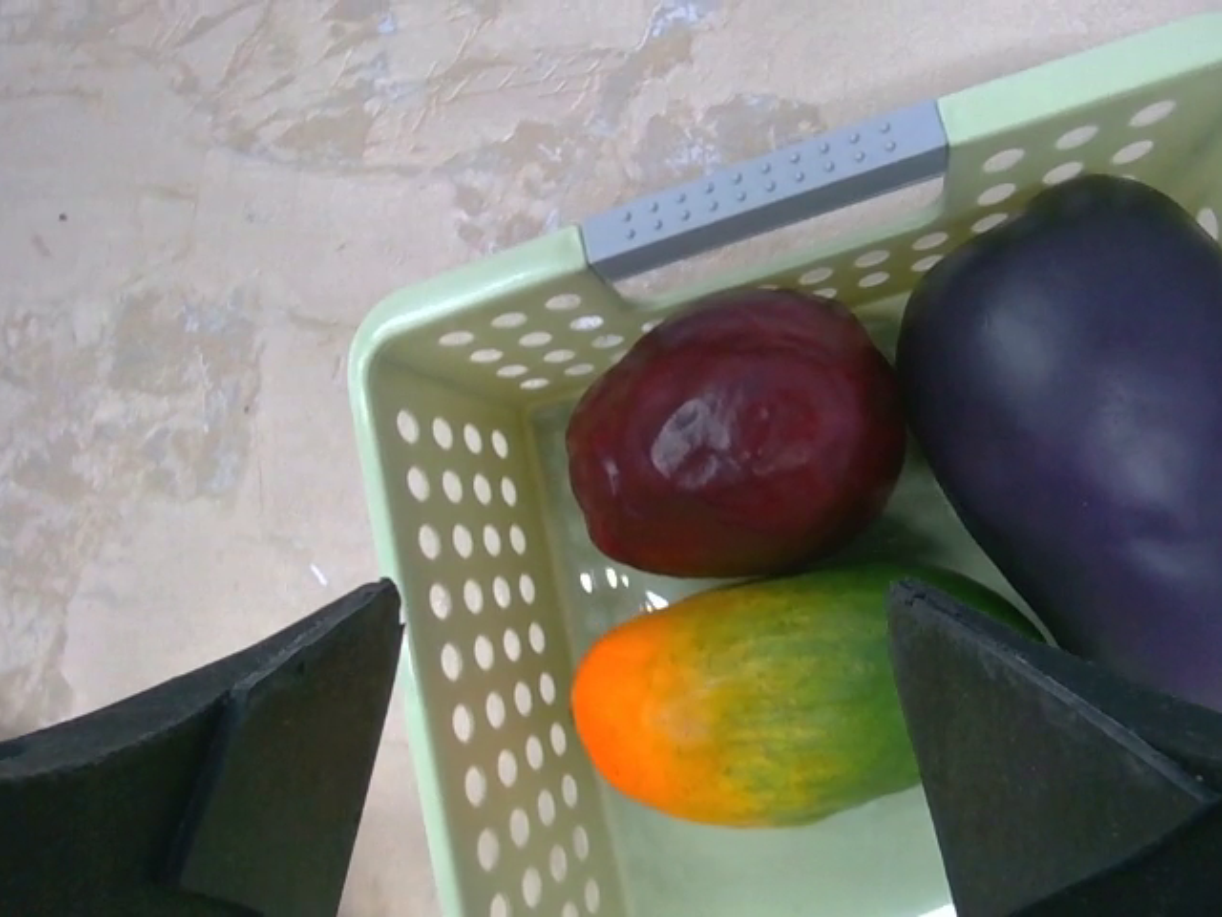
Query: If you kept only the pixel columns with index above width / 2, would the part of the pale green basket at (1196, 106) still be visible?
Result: yes
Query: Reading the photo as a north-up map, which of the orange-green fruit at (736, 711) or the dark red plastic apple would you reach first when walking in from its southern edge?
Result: the orange-green fruit
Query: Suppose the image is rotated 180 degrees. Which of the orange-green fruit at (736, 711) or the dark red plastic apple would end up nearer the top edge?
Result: the orange-green fruit
